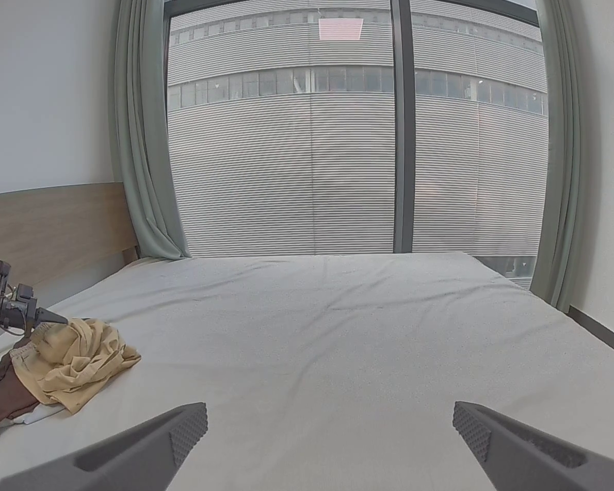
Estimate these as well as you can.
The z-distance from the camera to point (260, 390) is 46.5 cm.
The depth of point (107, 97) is 129.4 cm.
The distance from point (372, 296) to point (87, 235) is 139.1 cm.
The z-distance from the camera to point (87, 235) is 116.0 cm.
